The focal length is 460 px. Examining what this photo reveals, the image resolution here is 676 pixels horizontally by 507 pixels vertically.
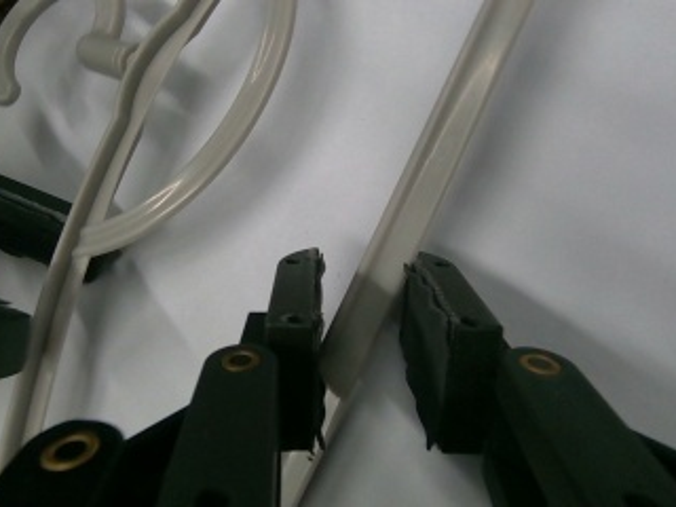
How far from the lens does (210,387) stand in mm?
60

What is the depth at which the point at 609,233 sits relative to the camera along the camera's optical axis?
102 millimetres

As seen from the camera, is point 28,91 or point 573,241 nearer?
point 573,241

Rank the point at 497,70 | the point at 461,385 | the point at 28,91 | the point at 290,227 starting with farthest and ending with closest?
the point at 28,91 → the point at 290,227 → the point at 497,70 → the point at 461,385

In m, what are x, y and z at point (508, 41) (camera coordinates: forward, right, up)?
(0.098, 0.036, 0.045)

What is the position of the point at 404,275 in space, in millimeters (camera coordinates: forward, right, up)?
(92, 13, -4)

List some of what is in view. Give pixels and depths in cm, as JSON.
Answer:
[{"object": "bar", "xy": [459, 117], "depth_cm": 9.7}]

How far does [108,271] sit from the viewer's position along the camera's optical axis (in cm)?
15.3

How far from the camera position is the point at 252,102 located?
13.5 cm

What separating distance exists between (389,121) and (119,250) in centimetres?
9.9

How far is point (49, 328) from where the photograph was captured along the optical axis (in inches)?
5.42

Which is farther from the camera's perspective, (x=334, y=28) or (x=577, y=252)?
(x=334, y=28)

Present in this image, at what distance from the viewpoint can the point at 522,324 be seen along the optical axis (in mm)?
103

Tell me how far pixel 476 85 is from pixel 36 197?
0.14 metres

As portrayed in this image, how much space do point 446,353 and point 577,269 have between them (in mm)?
49

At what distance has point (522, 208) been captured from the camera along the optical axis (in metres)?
0.11

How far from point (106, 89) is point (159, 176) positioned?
0.187 ft

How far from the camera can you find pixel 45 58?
0.672 ft
